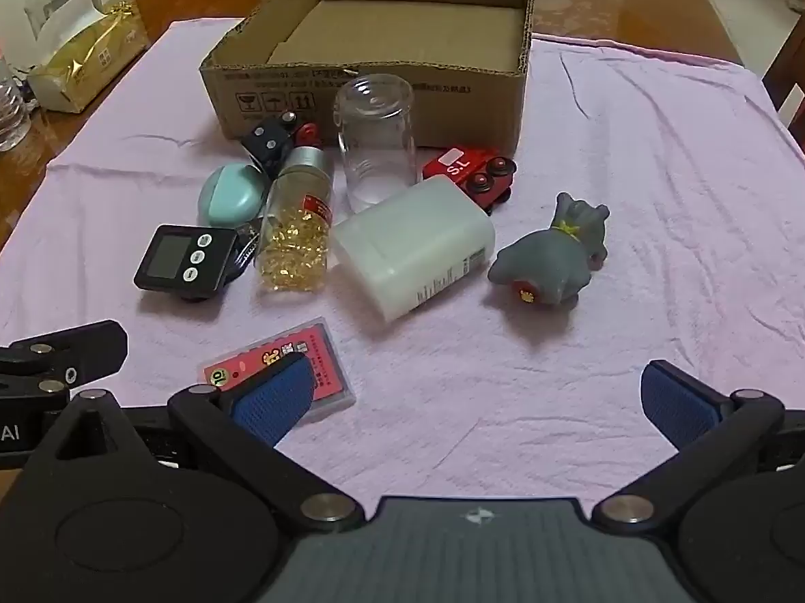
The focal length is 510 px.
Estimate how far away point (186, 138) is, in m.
0.393
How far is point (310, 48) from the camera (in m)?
0.452
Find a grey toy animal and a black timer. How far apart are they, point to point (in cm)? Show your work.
Grey toy animal: at (555, 256), depth ~ 28.6 cm
Black timer: at (184, 258), depth ~ 29.3 cm
Offset in the image plane ~ 23.5 cm
Depth offset = 29.3 - 28.6 = 0.7 cm
Straight-line distance = sqrt(offset in the image plane**2 + depth offset**2) = sqrt(23.5**2 + 0.7**2) = 23.5 cm
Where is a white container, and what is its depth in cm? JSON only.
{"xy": [415, 246], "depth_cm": 28.3}
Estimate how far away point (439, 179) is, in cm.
31.8
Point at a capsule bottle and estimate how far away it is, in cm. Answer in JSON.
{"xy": [297, 226], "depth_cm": 29.6}
